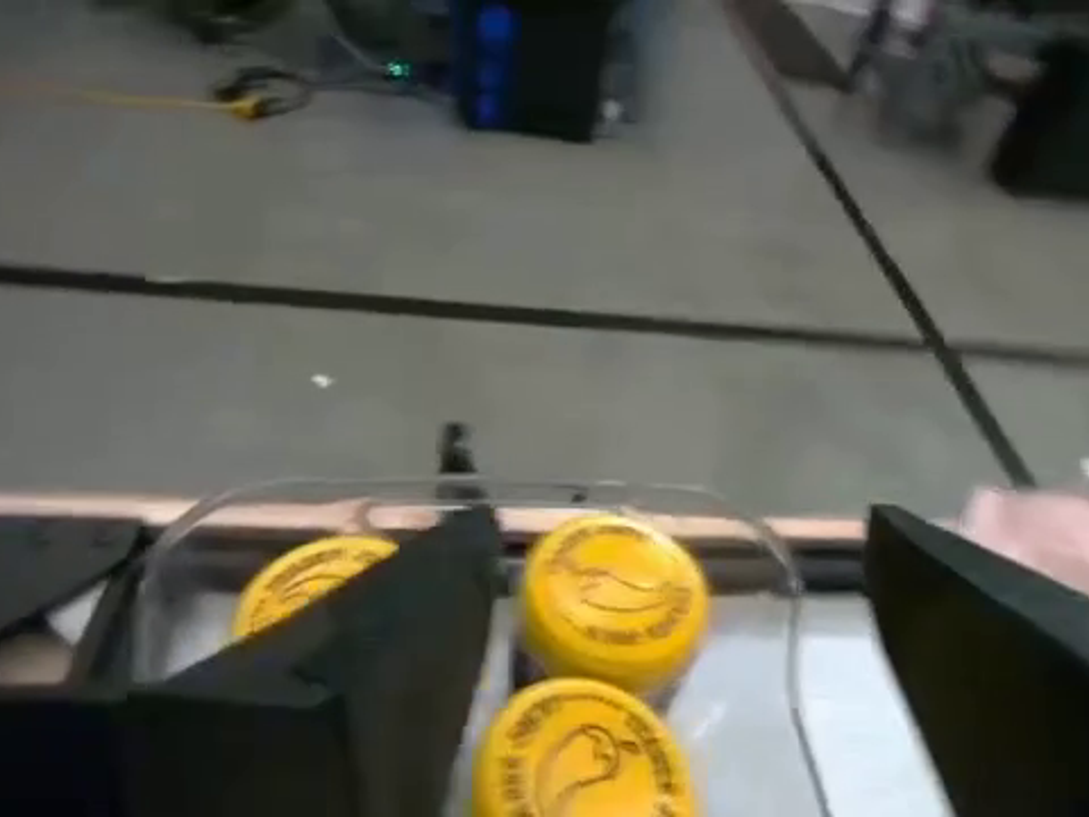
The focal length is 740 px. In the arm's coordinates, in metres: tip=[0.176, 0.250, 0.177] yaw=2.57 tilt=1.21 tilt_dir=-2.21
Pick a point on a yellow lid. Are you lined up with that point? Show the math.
Yellow lid: at (579, 759)
Going straight down, the gripper lands at: (604, 771)
Gap right in the image: about -0.006 m
Gap up in the image: about 0.002 m
Image right, in the arm's axes = (cos(yaw), sin(yaw)) = (cos(2.57), sin(2.57)) = (-0.841, 0.541)
Image up, in the arm's axes = (-sin(yaw), cos(yaw)) = (-0.541, -0.841)
Move = gap right * image right + gap up * image up = -0.006 * (-0.841, 0.541) + 0.002 * (-0.541, -0.841) = (0.004, -0.005) m
New position = tip + move = (0.176, 0.250) + (0.004, -0.005) = (0.180, 0.245) m
Distance to move = sqrt(0.004^2 + (-0.005)^2) = 0.006 m
Lined up (within 0.02 m)? 0.006 < 0.02, so yes
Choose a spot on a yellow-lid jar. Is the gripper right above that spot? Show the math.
Yellow-lid jar: at (613, 588)
Going straight down, the gripper lands at: (604, 771)
Gap right in the image: about 0.001 m
Gap up in the image: about 0.047 m
Image right, in the arm's axes = (cos(yaw), sin(yaw)) = (cos(2.57), sin(2.57)) = (-0.841, 0.541)
Image up, in the arm's axes = (-sin(yaw), cos(yaw)) = (-0.541, -0.841)
Move = gap right * image right + gap up * image up = 0.001 * (-0.841, 0.541) + 0.047 * (-0.541, -0.841) = (-0.026, -0.039) m
New position = tip + move = (0.176, 0.250) + (-0.026, -0.039) = (0.150, 0.211) m
Distance to move = sqrt((-0.026)^2 + (-0.039)^2) = 0.047 m
Lined up (within 0.02 m)? 0.047 >= 0.02, so no
